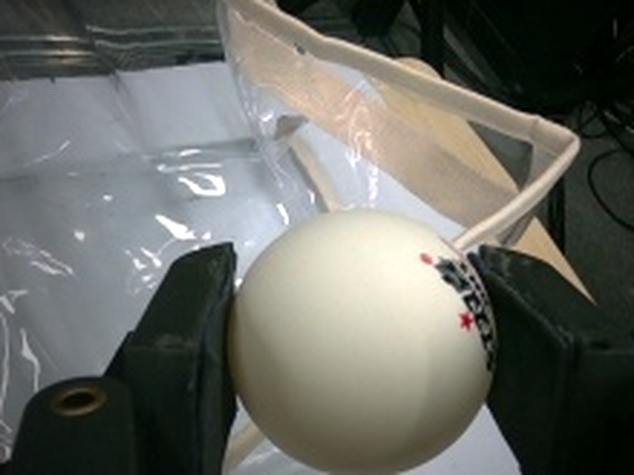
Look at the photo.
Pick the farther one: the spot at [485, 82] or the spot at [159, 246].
the spot at [485, 82]
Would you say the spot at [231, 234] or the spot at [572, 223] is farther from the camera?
the spot at [572, 223]
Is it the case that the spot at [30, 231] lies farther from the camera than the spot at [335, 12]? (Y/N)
N
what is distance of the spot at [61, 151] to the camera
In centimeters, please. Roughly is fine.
38cm
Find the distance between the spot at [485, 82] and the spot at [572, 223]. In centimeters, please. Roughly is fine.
42cm
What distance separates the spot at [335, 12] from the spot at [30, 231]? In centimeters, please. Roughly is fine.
140cm
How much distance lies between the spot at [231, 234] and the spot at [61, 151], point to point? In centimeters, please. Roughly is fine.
11cm
